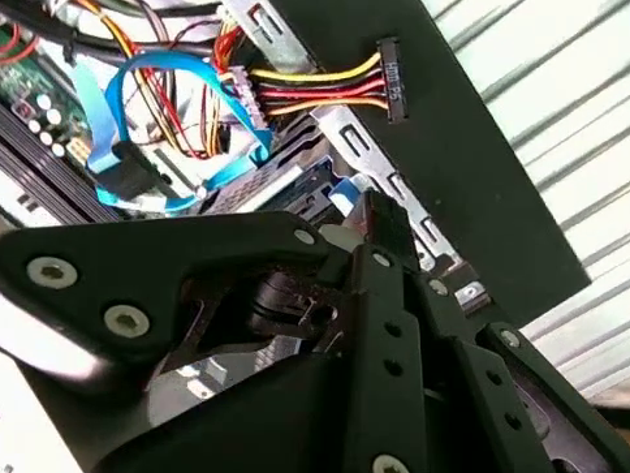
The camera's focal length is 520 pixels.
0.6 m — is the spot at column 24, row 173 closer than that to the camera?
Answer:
Yes.
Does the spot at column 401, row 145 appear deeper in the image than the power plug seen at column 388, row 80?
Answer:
Yes.
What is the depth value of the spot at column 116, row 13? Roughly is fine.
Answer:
Depth: 0.32 m.
